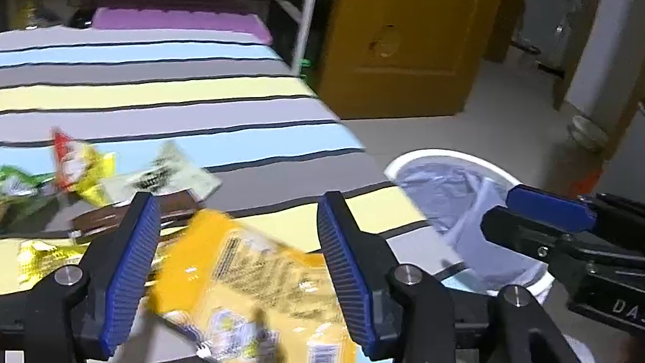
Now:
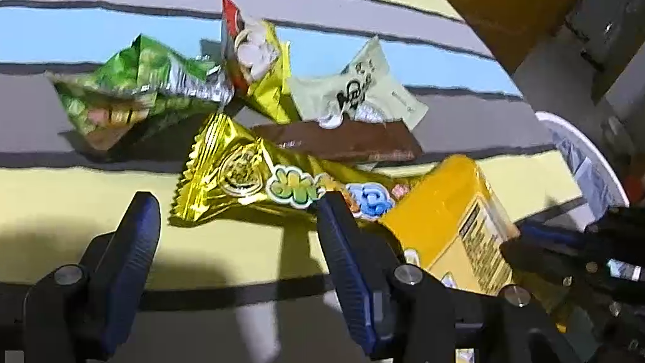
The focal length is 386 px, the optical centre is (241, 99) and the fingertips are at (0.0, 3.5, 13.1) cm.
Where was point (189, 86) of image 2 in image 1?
[19, 190]
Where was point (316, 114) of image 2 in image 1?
[119, 198]
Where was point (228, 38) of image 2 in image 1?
[58, 159]
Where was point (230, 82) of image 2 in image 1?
[56, 185]
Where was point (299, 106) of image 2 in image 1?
[111, 195]
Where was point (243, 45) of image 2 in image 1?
[67, 162]
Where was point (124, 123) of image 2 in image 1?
out of view
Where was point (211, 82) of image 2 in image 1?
[37, 186]
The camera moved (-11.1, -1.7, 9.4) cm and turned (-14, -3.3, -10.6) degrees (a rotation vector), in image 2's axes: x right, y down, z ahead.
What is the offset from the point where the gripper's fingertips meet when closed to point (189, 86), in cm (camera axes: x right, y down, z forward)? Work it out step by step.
Match in image 1: (19, 190)
Lens distortion: too large to triangulate
Estimated depth: about 12.0 cm
Right of the camera = (x - centre x) * depth / focal length = (189 - 241) * 12.0 / 386 = -1.6 cm
Down from the camera = (y - centre y) * depth / focal length = (86 - 99) * 12.0 / 386 = -0.4 cm
Offset = (right, down, depth) - fingertips = (-1.6, -0.4, 12.0) - (0.0, 3.5, 13.1) = (-1.6, -3.9, -1.1) cm
Would the fingertips close on that exact spot? no
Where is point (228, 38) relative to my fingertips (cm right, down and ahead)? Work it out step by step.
Match in image 1: (58, 159)
Lens distortion: too large to triangulate
Estimated depth: about 16.2 cm
Right of the camera = (x - centre x) * depth / focal length = (228 - 241) * 16.2 / 386 = -0.5 cm
Down from the camera = (y - centre y) * depth / focal length = (38 - 99) * 16.2 / 386 = -2.6 cm
Offset = (right, down, depth) - fingertips = (-0.5, -2.6, 16.2) - (0.0, 3.5, 13.1) = (-0.5, -6.1, 3.1) cm
Would the fingertips close on that exact spot? no
